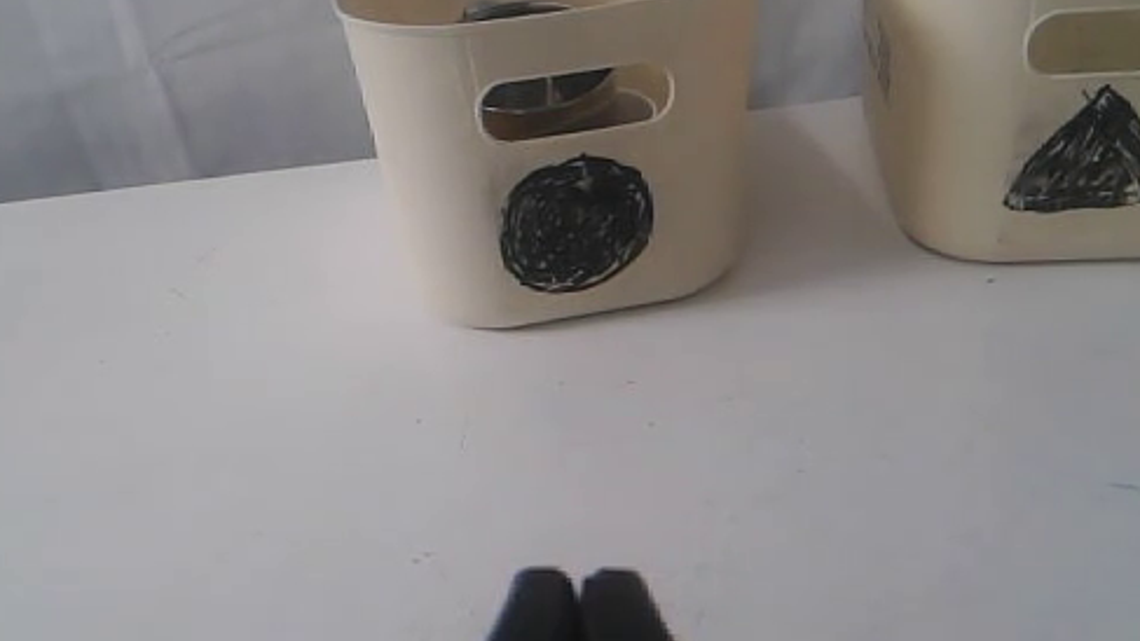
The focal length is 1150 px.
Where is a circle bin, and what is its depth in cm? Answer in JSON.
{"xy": [537, 223], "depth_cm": 48.7}
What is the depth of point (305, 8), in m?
0.73
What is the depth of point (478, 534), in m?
0.41
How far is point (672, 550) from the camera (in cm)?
39.1
